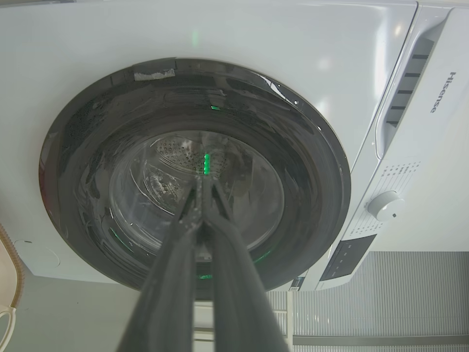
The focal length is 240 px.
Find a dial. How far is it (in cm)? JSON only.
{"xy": [385, 205], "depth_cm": 43.9}
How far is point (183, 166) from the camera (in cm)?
44.1
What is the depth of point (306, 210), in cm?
39.1
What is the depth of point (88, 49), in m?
0.296
